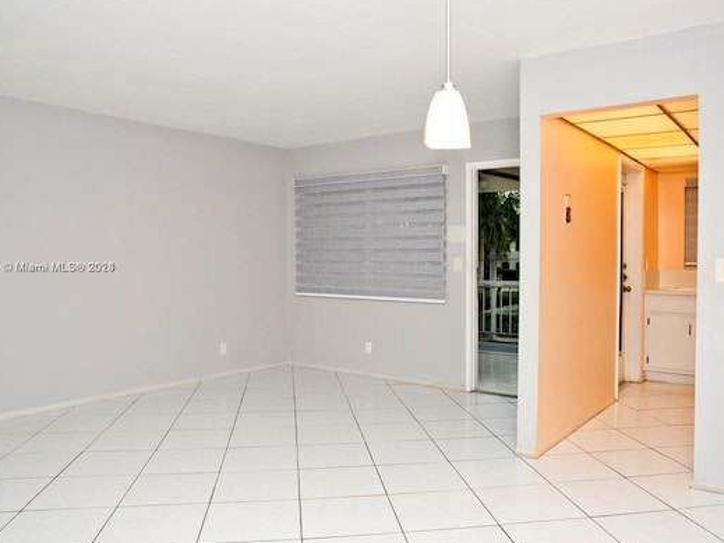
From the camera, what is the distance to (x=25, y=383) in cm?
464

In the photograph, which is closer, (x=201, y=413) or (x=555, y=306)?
(x=555, y=306)

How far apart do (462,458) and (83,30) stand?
318 cm

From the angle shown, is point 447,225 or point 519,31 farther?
point 447,225

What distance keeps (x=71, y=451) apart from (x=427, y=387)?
3.01 metres

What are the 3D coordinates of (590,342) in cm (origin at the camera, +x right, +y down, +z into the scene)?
(169, 53, 437)

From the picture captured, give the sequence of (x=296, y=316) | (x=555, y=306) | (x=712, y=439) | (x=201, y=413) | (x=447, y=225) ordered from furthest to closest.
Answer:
(x=296, y=316) → (x=447, y=225) → (x=201, y=413) → (x=555, y=306) → (x=712, y=439)

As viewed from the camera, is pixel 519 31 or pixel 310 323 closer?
pixel 519 31

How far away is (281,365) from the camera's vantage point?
260 inches

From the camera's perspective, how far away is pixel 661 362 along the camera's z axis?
5.60 m

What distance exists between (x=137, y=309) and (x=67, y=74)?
6.94 feet

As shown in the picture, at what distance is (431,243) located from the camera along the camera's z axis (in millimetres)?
5620

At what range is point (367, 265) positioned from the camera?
6.04 meters

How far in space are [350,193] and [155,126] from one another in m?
1.94

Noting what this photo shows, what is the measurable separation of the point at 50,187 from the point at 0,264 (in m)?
0.69

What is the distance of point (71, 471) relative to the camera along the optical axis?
11.4 feet

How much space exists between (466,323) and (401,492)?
99.5 inches

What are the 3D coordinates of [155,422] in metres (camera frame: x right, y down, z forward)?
(-1.50, 1.10, 4.43)

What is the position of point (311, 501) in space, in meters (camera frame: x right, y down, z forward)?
(-0.25, 1.15, 3.00)

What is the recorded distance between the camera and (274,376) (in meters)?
6.09

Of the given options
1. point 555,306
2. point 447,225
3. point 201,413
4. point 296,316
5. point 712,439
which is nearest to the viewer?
point 712,439

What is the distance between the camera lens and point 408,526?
2.71 metres

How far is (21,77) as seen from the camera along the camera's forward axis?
4.01 meters
